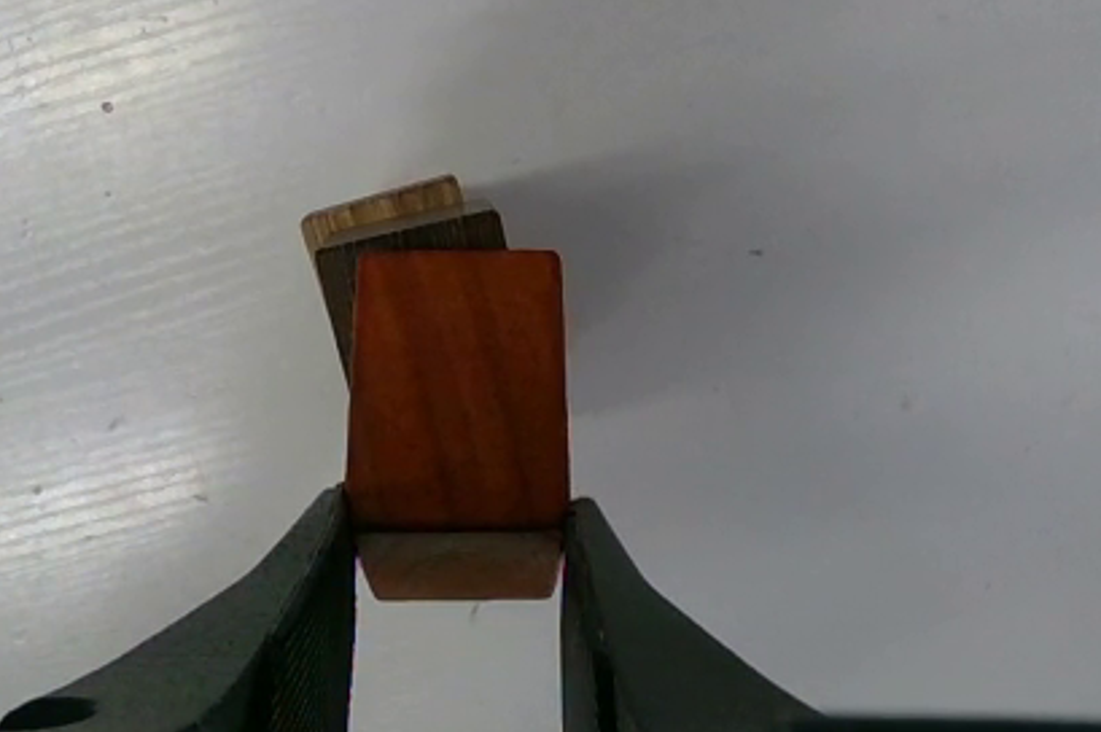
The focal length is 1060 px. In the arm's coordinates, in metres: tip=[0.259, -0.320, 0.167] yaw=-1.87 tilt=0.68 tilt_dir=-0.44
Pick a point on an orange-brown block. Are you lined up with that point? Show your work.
Orange-brown block: at (458, 415)
Spot straight below the gripper: (462, 504)
Error right in the picture ≈ 0.000 m
Error up in the picture ≈ 0.010 m
Picture right, in the arm's axes = (cos(yaw), sin(yaw)) = (cos(-1.87), sin(-1.87)) = (-0.295, -0.956)
Picture up, in the arm's axes = (-sin(yaw), cos(yaw)) = (0.956, -0.295)
Move = error right × picture right + error up × picture up = 0.000 × (-0.295, -0.956) + 0.010 × (0.956, -0.295) = (0.010, -0.003) m
New position = tip + move = (0.259, -0.320) + (0.010, -0.003) = (0.269, -0.323) m
Length of the move = √(0.010² + (-0.003)²) = 0.010 m
Lined up (within 0.02 m)? 0.010 < 0.02, so yes
